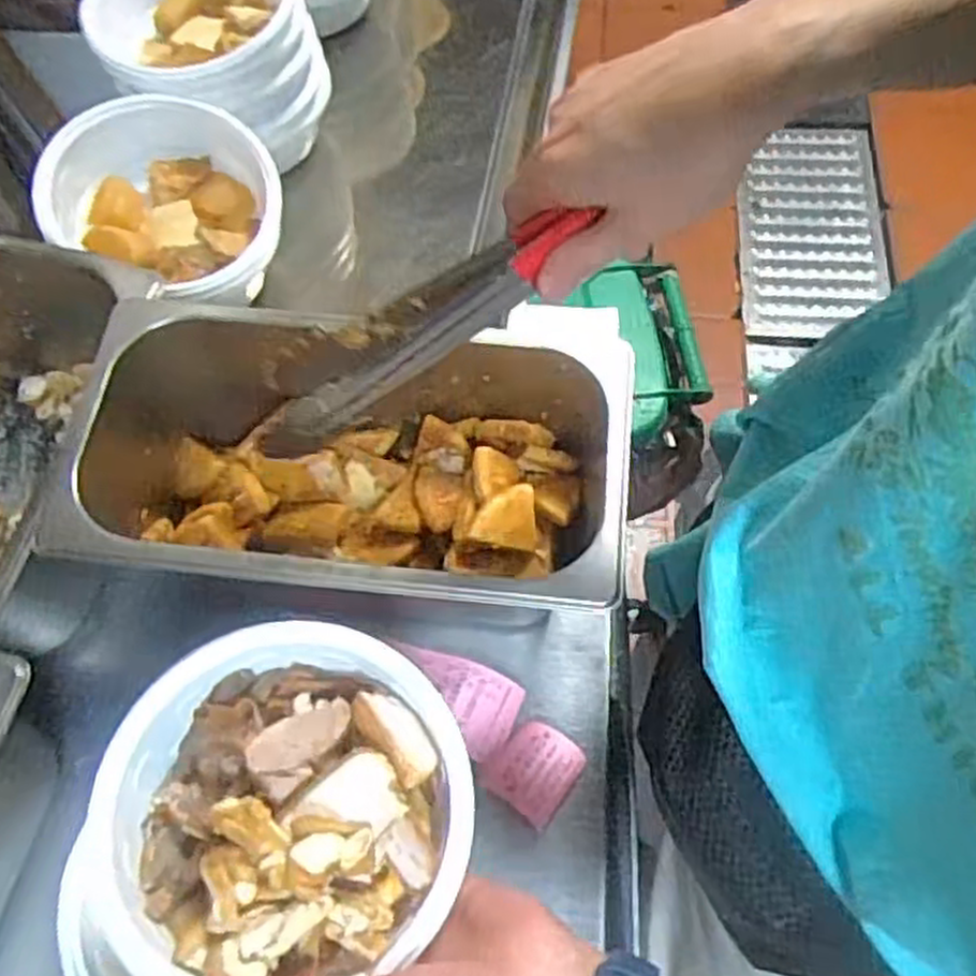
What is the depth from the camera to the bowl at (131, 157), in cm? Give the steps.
Edge pixels: (30, 199), (282, 199)
Actual size parallel to the image plane ≈ 19.4 cm
Apparent size = 282 - 30 = 252 px
Focal length ≈ 850 px
Depth = focal length × actual size / apparent size = 850 × 19.4 / 252 = 65.4 cm
